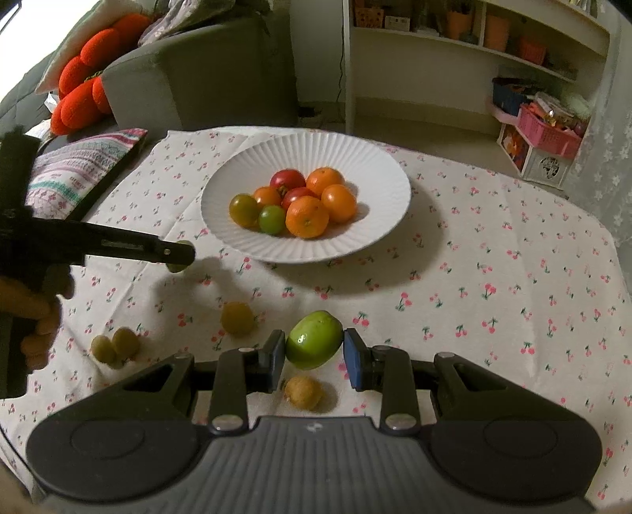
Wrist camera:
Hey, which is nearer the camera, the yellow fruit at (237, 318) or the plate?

yellow fruit

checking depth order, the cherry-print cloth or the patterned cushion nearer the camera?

cherry-print cloth

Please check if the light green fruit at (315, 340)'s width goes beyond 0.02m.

Yes.

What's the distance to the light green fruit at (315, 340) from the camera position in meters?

0.132

